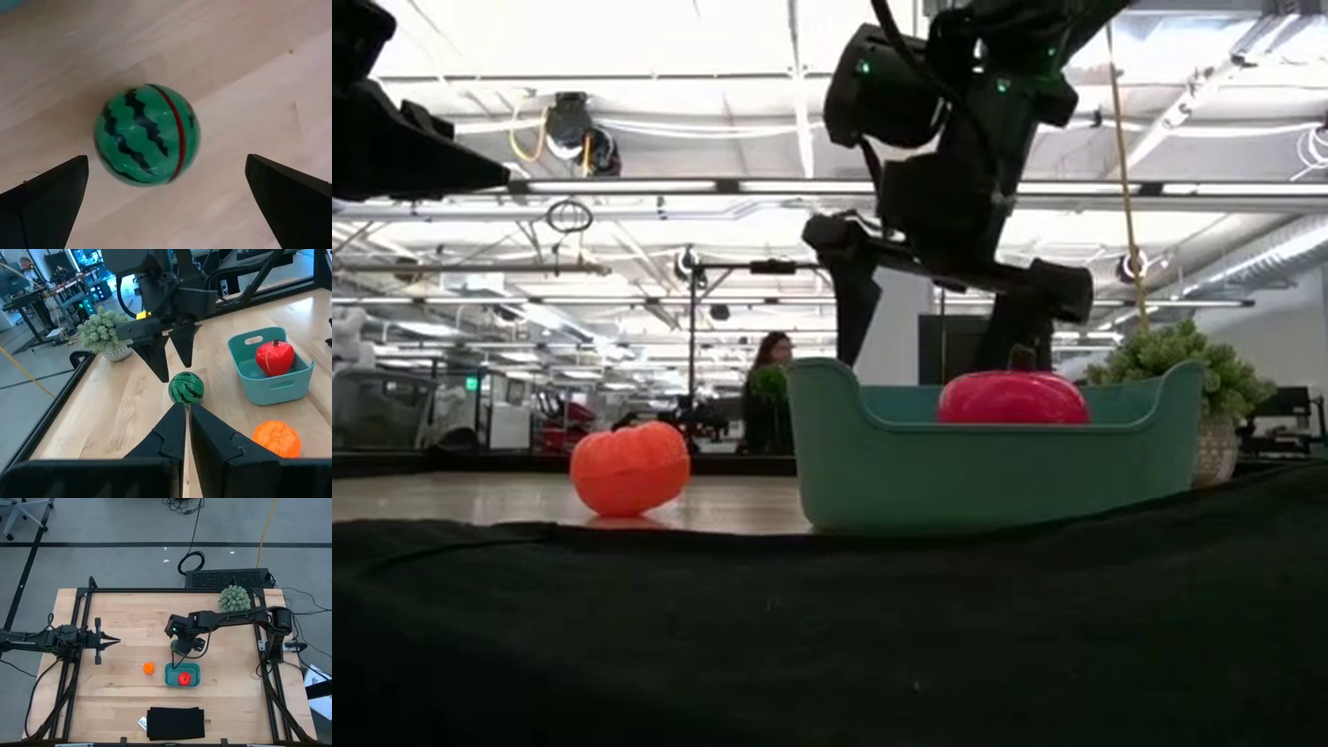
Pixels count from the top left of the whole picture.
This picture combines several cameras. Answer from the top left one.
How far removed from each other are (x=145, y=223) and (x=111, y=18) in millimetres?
158

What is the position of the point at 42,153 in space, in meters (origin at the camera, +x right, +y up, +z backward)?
(-0.082, -0.019, -0.141)

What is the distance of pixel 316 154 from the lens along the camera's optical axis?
25.0cm

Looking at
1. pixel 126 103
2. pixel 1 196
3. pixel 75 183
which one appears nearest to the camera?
pixel 1 196

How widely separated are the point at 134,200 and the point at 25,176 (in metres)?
0.082

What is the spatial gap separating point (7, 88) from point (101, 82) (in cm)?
5.6

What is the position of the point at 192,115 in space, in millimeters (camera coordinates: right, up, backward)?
(14, 5, -121)

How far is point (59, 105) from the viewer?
140 mm

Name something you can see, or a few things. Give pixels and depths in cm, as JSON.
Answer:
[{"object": "dark-green striped watermelon", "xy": [147, 135], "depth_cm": 10.7}]

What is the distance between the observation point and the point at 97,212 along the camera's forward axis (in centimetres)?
16.6

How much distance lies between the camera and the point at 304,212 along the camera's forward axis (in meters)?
0.076

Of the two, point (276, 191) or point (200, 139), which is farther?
point (200, 139)

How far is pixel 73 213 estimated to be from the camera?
0.284 feet

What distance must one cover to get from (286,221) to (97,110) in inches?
4.74

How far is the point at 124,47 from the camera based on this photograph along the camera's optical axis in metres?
0.148

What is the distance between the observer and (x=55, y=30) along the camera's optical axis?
0.426ft

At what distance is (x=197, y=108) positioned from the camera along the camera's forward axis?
181 mm

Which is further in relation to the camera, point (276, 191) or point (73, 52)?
point (73, 52)
